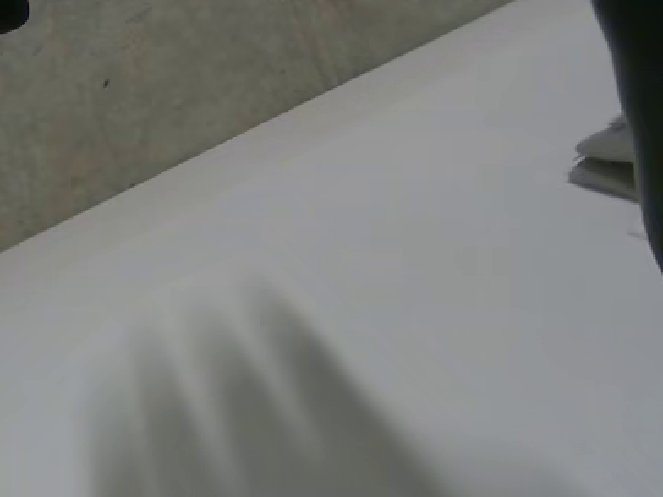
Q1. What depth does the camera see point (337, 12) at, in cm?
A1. Around 65.4 centimeters.

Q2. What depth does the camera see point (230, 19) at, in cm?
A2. Around 61.7 centimeters.

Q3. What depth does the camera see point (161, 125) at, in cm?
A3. Around 61.9 centimeters.

